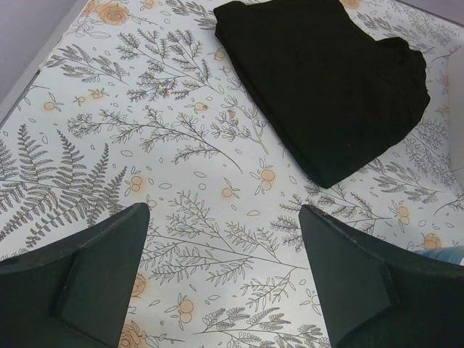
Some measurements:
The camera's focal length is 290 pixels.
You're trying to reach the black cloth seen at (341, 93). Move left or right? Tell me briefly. From what I can see, right.
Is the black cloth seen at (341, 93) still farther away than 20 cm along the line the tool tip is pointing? no
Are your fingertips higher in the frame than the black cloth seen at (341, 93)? No.
